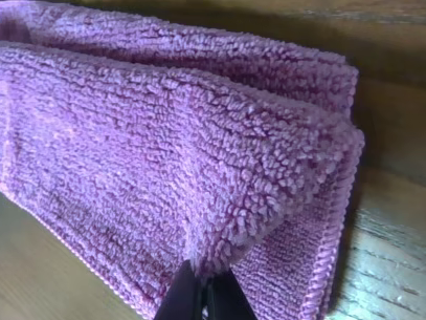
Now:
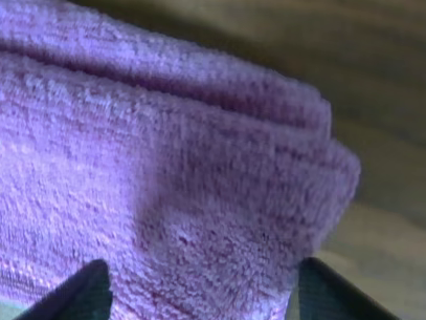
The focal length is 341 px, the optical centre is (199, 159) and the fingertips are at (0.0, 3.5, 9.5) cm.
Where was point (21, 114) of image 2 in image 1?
[91, 94]
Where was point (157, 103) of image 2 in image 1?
[177, 77]
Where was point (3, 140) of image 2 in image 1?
[80, 116]
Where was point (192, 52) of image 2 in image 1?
[214, 37]
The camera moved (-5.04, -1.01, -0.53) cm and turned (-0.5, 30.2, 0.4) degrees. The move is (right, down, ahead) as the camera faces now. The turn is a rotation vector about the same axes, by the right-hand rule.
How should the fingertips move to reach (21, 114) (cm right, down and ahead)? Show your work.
Same point in image 1: (91, 94)
Lens distortion: small
Without the rotation = (91, 94) rotated by (0.5, -30.2, -0.4) degrees = (-178, 65)
Parallax in x = -178 - 21 = -199 px
Pixels from centre = -178 - 199 = -377 px
Depth = (focal length * move right - pixels from centre * move ahead) / parallax = (341 * (-5.04) - (-377) * (-0.53)) / (-199) = (-1718.64 - 199.81) / (-199) = -1918.45 / (-199) = 9.6 cm
Right of the camera = (x - centre x) * depth / focal length = (21 - 199) * 9.6 / 341 = -5.0 cm
Down from the camera = (y - centre y) * depth / focal length = (114 - 159) * 9.6 / 341 = -1.3 cm
Offset = (right, down, depth) - fingertips = (-5.0, -1.3, 9.6) - (0.0, 3.5, 9.5) = (-5.0, -4.8, 0.1) cm
Would closing now pinch that exact spot? no
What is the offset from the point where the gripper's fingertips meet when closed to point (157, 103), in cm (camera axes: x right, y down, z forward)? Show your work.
Same point in image 1: (177, 77)
Lens distortion: small
Without the rotation = (177, 77) rotated by (0.5, -30.2, -0.4) degrees = (-31, 58)
Parallax in x = -31 - 157 = -188 px
Pixels from centre = -31 - 199 = -230 px
Depth = (focal length * move right - pixels from centre * move ahead) / parallax = (341 * (-5.04) - (-230) * (-0.53)) / (-188) = (-1718.64 - 121.9) / (-188) = -1840.54 / (-188) = 9.8 cm
Right of the camera = (x - centre x) * depth / focal length = (157 - 199) * 9.8 / 341 = -1.2 cm
Down from the camera = (y - centre y) * depth / focal length = (103 - 159) * 9.8 / 341 = -1.6 cm
Offset = (right, down, depth) - fingertips = (-1.2, -1.6, 9.8) - (0.0, 3.5, 9.5) = (-1.2, -5.1, 0.3) cm
Would closing now pinch that exact spot? no
